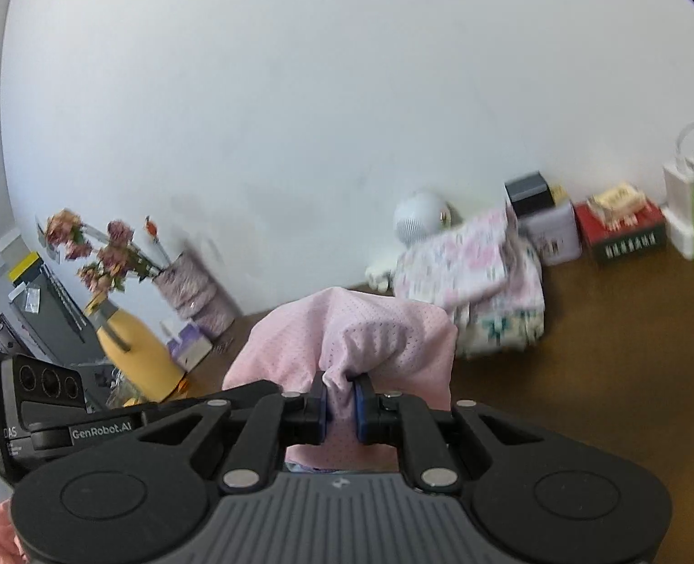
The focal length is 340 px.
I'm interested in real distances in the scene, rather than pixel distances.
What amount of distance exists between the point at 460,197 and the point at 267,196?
356 mm

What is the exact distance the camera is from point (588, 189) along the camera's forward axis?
1.171ft

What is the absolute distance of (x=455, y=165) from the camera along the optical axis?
0.435m

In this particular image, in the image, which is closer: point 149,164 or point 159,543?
point 159,543

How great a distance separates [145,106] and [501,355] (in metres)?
0.828

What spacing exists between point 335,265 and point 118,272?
0.563m

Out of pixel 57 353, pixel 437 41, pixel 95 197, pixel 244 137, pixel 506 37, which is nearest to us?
pixel 506 37

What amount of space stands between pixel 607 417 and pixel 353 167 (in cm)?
46.7

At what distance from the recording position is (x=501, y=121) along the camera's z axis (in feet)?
1.198

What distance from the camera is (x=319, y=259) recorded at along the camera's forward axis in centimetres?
67.0

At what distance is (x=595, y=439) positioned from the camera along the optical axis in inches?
7.33

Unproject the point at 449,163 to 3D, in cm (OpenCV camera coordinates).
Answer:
(14.1, -16.5, 43.8)

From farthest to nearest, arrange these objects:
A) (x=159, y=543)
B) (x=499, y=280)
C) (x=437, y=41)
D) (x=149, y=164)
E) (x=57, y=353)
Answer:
(x=57, y=353)
(x=149, y=164)
(x=437, y=41)
(x=499, y=280)
(x=159, y=543)

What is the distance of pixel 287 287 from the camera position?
2.527ft

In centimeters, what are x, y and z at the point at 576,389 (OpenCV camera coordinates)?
(19.7, 8.9, 23.1)

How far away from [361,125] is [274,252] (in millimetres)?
354

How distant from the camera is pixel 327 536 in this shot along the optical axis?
4.0 centimetres

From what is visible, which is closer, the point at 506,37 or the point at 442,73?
the point at 506,37

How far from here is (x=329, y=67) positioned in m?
0.416

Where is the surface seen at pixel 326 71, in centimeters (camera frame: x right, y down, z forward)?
(-2.9, -30.4, 42.2)

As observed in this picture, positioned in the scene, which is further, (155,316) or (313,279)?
(155,316)

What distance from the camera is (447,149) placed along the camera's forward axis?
0.426 m

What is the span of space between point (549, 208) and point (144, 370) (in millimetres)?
889
